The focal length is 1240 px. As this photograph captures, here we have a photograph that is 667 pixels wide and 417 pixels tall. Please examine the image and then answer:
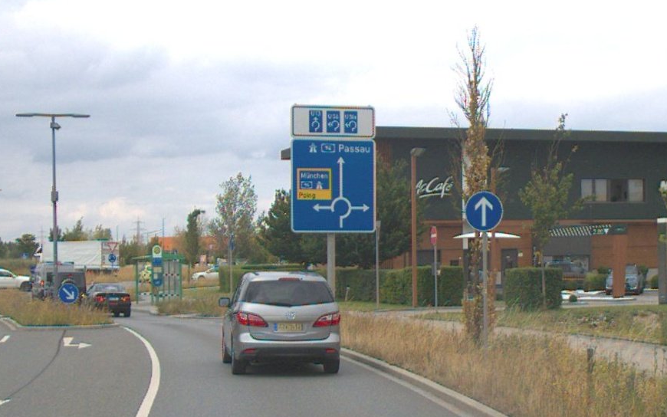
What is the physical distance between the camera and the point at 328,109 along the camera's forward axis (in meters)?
36.2

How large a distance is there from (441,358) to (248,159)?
1820 cm

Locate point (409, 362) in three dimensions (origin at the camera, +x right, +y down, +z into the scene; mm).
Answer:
(1256, 2433, 20355)

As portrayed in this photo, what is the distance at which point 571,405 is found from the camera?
12247 millimetres

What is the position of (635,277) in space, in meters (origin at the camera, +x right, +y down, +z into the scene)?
(16.26, 3.53, 66.10)

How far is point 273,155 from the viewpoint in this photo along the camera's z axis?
35746 mm

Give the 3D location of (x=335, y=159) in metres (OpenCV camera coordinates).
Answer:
(0.07, -1.38, 36.20)

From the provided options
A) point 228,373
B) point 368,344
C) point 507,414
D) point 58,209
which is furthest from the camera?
point 58,209

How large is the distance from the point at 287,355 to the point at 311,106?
2002 centimetres

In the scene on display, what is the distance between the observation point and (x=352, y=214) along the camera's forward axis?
119ft

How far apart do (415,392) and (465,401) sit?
230 cm

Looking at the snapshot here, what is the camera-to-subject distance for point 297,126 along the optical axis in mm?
35993

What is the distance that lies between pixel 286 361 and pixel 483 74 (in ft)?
18.3

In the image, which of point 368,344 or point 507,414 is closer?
point 507,414

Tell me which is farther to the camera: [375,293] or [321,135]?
[375,293]

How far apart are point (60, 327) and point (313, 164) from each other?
29.5ft

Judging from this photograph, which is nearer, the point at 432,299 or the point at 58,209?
the point at 58,209

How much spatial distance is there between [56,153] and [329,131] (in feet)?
41.9

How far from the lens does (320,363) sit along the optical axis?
19610 mm

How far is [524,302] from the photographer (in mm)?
40902

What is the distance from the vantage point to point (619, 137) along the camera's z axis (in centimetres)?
7739

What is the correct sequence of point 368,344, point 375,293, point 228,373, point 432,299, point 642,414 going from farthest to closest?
point 375,293, point 432,299, point 368,344, point 228,373, point 642,414

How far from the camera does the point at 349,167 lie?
3629cm
